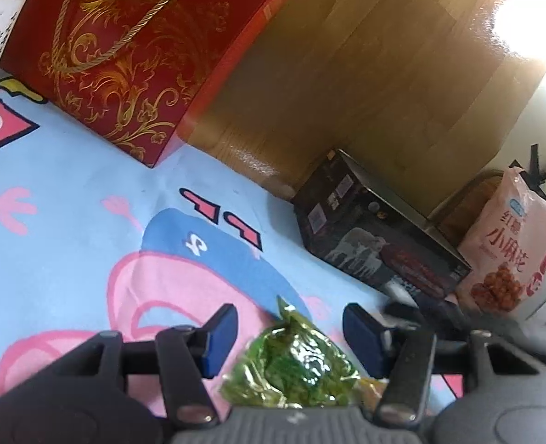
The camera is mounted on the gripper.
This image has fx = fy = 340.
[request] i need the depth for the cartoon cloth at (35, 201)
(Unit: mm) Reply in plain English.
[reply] Looks like 155 mm.
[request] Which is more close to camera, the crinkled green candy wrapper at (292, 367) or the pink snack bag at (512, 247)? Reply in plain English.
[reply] The closer one is the crinkled green candy wrapper.
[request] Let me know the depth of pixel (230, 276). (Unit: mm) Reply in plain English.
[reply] Maybe 218 mm.
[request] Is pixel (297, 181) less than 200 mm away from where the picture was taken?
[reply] Nope.
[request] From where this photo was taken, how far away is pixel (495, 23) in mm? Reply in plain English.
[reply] Pixel (495, 23) sits about 322 mm away.
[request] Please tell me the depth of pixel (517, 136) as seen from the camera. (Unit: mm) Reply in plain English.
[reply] I'd estimate 428 mm.
